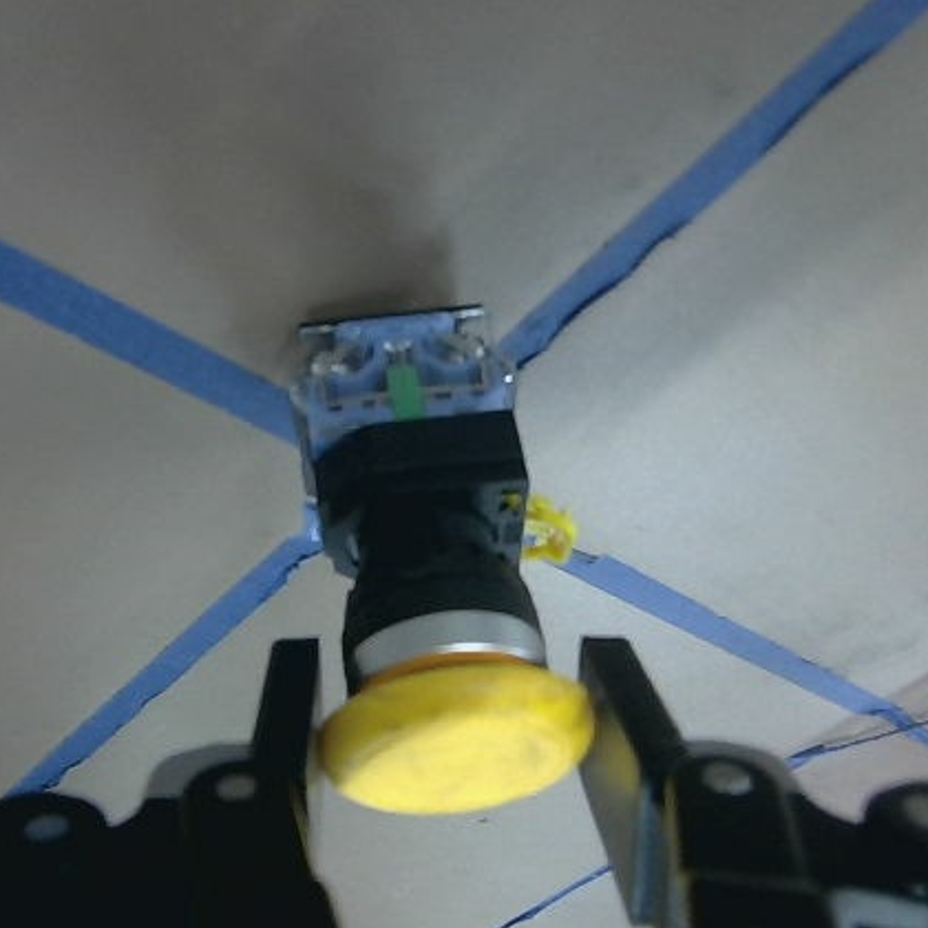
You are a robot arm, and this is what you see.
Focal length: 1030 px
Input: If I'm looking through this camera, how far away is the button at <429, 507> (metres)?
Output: ~0.148 meters
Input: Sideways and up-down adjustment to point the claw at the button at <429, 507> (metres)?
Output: left by 0.004 meters; up by 0.030 meters
